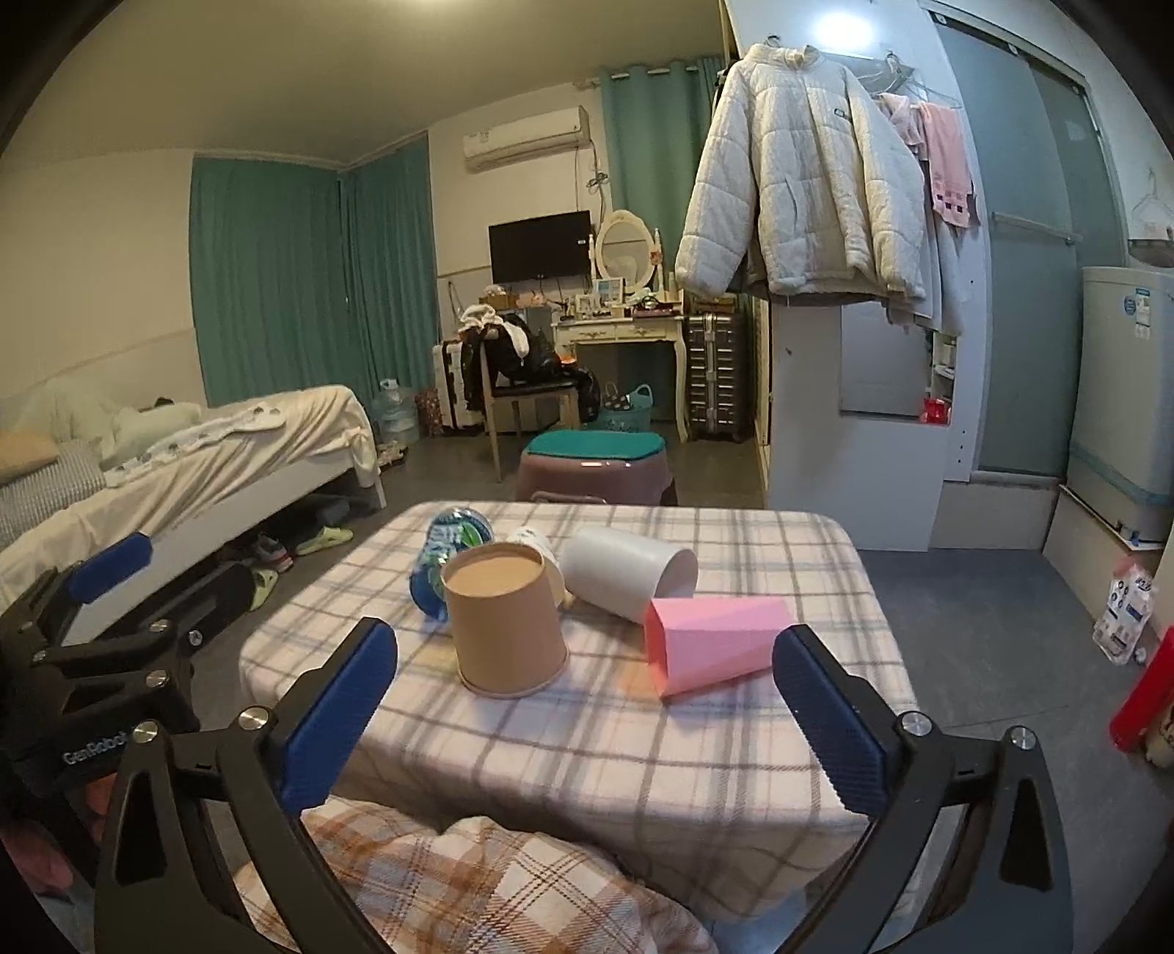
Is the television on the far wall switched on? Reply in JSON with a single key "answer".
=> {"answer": "no"}
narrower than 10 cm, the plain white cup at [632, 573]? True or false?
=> True.
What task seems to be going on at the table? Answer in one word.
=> Sorting
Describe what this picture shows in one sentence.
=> A gripper with blue pads is held in front of a table with a plaid cloth and several containers on it, in a lived-in bedroom with a bed, green curtains, a vanity and hanging clothes.
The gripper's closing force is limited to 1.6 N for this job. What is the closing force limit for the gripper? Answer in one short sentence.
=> The closing force limit is 1.6 N.
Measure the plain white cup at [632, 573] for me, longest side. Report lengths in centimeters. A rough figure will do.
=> Roughly 12 cm.
